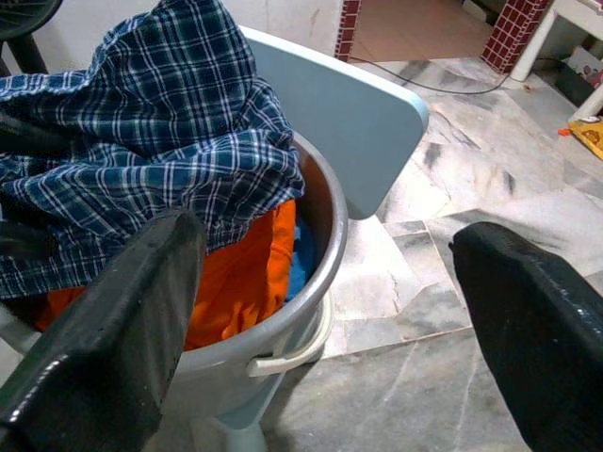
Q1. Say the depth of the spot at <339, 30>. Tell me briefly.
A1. 1.436 m or so.

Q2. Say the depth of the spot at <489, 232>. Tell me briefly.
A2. 0.089 m or so.

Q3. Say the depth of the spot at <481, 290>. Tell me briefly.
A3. 0.088 m or so.

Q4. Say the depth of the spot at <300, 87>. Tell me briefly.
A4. 0.481 m or so.

